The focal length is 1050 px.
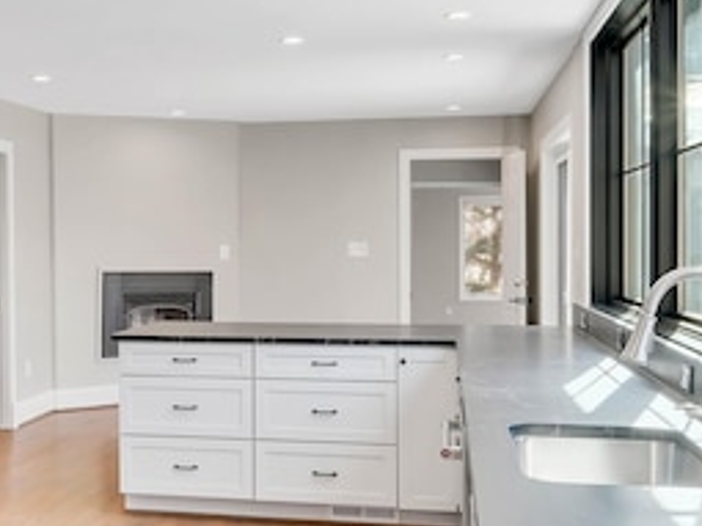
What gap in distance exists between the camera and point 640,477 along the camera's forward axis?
253 centimetres

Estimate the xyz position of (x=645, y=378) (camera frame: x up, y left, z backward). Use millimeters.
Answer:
(-353, -875, -3430)

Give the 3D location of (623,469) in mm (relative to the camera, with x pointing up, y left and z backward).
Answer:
(-472, -605, -2555)

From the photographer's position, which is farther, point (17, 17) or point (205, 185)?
point (205, 185)

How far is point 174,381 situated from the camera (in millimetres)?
4757

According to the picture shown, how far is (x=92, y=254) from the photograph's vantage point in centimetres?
776

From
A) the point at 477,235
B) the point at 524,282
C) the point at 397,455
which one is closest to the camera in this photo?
the point at 397,455

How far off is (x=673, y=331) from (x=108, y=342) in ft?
16.4

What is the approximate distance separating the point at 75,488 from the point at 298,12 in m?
2.62

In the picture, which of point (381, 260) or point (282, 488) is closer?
point (282, 488)

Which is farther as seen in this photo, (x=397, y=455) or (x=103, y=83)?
(x=103, y=83)

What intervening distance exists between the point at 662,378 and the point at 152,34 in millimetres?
2833

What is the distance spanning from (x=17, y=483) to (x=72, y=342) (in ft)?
8.09

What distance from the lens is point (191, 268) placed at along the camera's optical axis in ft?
27.0

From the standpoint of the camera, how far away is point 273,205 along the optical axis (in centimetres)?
851

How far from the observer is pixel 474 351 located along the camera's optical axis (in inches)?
166

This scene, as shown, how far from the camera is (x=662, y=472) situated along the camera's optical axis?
2.48 meters

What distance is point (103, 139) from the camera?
25.6 feet

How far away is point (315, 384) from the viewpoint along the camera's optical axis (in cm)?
473

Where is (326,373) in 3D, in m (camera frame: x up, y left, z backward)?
(-0.49, 0.12, -4.72)

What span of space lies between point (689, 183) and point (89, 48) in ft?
9.59

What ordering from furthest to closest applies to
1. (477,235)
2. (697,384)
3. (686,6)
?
(477,235), (686,6), (697,384)

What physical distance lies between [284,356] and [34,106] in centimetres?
351
